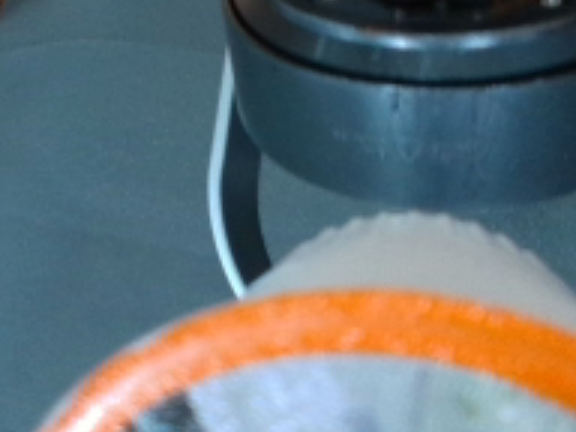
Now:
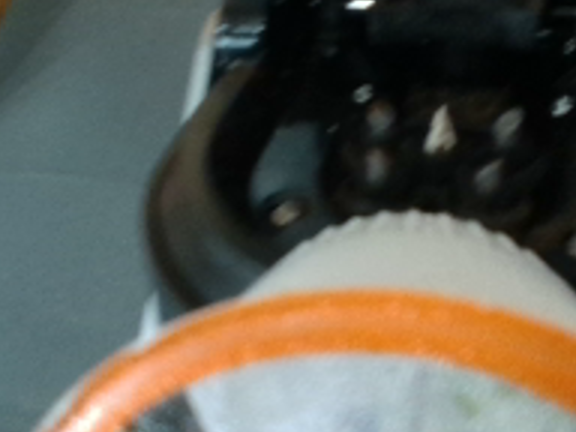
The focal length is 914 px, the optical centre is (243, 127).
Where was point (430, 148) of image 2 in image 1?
out of view
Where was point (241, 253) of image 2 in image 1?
[304, 10]
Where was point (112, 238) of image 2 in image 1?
[158, 93]
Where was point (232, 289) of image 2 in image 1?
[296, 35]
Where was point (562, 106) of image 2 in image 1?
out of view
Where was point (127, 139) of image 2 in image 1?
[166, 7]
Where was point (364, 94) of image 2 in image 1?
out of view
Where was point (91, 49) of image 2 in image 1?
out of view
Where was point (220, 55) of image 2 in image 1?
out of view
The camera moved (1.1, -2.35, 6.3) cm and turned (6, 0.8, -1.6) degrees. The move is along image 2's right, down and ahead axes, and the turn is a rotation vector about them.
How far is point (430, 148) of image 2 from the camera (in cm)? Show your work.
Same point in image 1: out of view, so can't triangulate
Estimated depth ≈ 16.5 cm
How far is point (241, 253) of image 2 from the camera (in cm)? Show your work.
Same point in image 1: (304, 10)
Lens distortion: small
Without the rotation = (304, 10) rotated by (-6, -0.8, 1.6) degrees = (293, 108)
Parallax in y = 108 - 253 = -145 px
Pixels from centre = 108 - 127 = -19 px
Depth = (focal length · move down - pixels from centre · move ahead) / parallax = (914 · (-2.35) - (-19) · 6.3) / (-145) = (-2147.9 - (-119.7)) / (-145) = -2028.2 / (-145) = 14.0 cm
